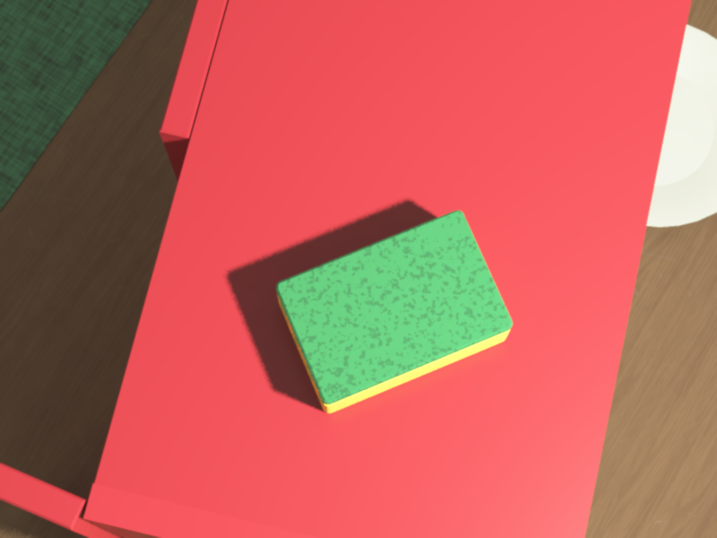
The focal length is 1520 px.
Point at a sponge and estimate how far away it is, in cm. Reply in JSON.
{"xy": [393, 310], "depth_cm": 64.5}
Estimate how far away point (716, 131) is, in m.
1.367
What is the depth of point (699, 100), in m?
1.375
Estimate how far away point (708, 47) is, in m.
1.374
